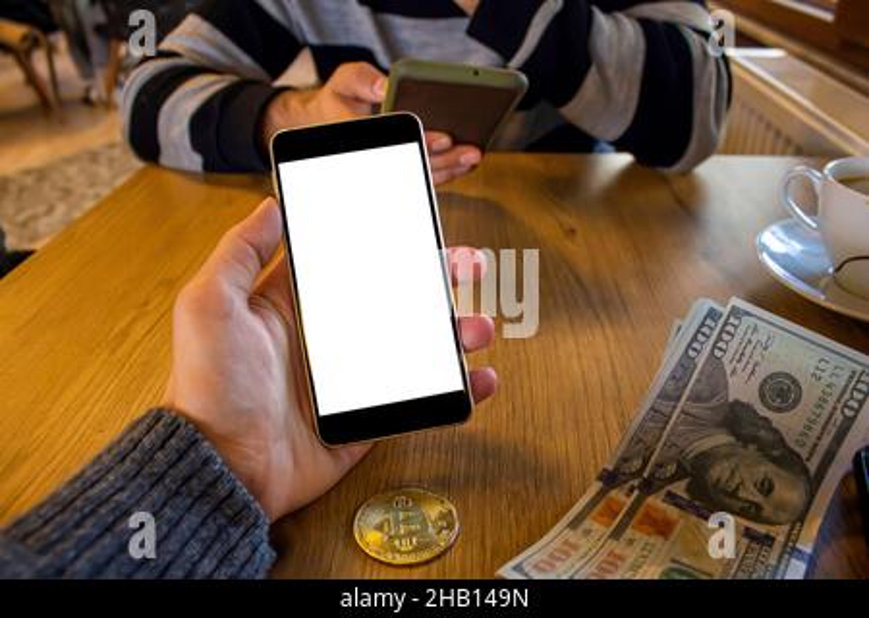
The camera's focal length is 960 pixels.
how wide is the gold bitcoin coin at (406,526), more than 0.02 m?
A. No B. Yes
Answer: B
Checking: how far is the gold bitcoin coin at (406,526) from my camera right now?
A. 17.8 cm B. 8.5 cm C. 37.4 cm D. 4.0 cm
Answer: C
